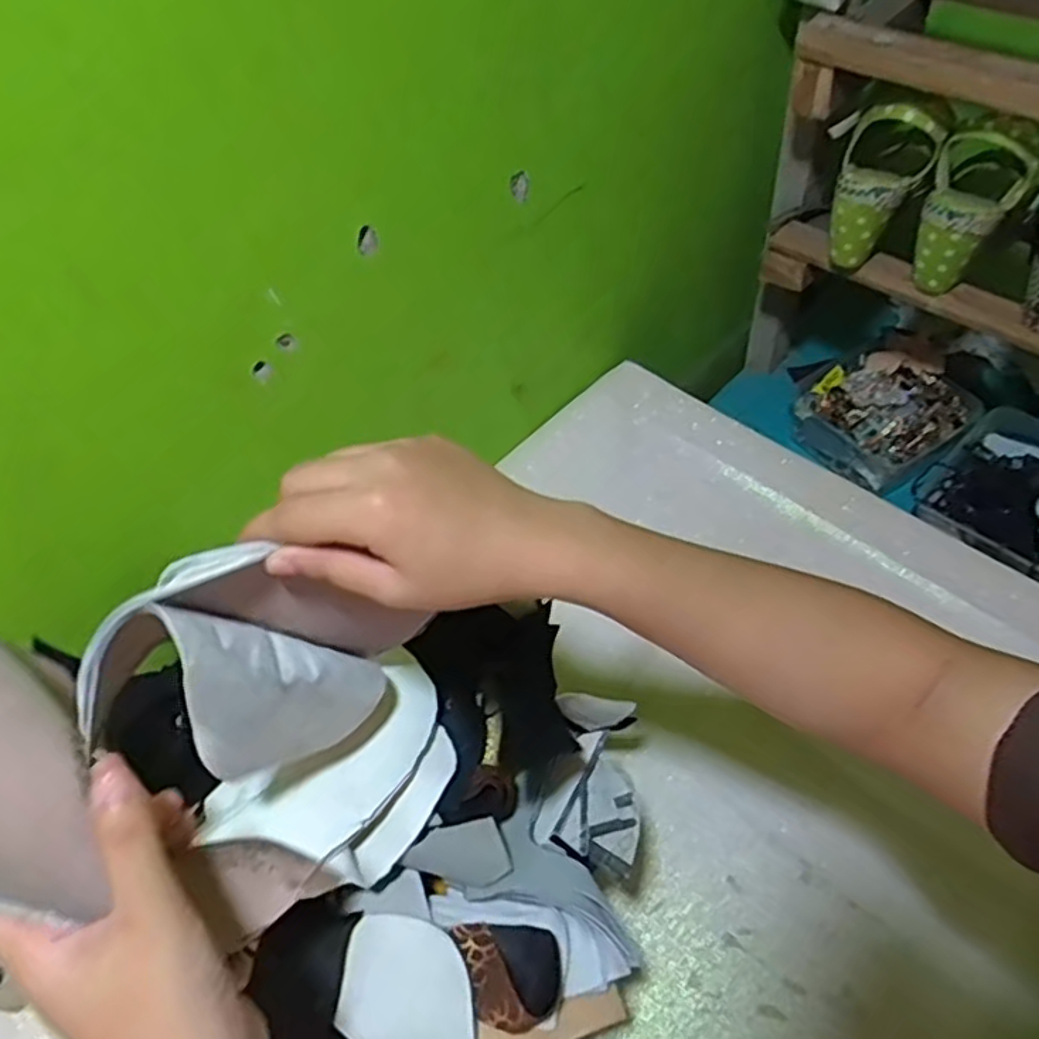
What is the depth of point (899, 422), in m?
0.908
